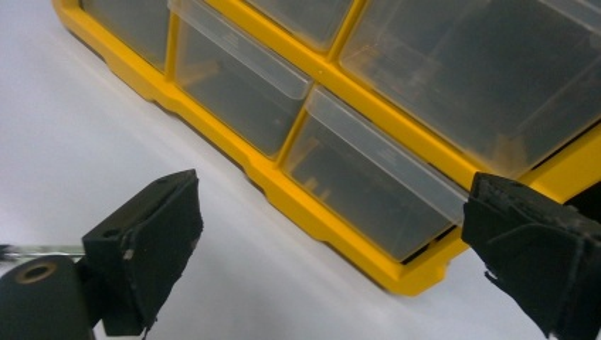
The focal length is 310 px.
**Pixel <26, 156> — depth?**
~20.0 cm

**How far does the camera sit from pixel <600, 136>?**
~12.6 cm

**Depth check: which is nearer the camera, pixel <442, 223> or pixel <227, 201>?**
Pixel <442, 223>

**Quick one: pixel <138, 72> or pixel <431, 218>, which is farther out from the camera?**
Pixel <138, 72>

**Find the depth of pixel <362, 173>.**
~20.1 cm

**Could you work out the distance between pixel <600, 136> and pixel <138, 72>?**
~29.8 cm

